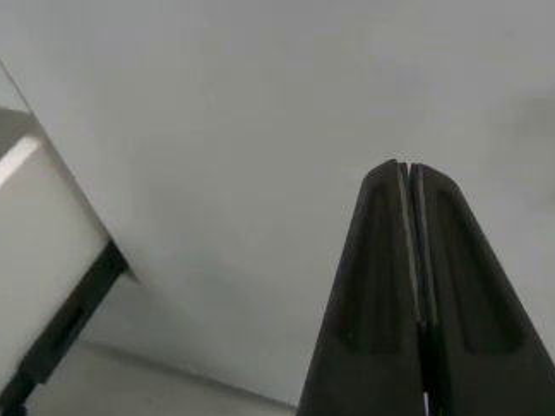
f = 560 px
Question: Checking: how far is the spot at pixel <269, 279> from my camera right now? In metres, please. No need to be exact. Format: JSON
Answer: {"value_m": 0.45}

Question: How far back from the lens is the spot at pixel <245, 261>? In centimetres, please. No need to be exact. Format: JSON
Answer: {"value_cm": 44}

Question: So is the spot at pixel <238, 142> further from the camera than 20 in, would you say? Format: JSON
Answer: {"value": false}

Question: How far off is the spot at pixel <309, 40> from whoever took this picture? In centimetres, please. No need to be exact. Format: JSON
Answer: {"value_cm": 24}

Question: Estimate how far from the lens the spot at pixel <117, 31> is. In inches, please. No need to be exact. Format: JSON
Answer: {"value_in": 11}

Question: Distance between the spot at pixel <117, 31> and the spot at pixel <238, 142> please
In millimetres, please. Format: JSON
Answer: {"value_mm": 83}

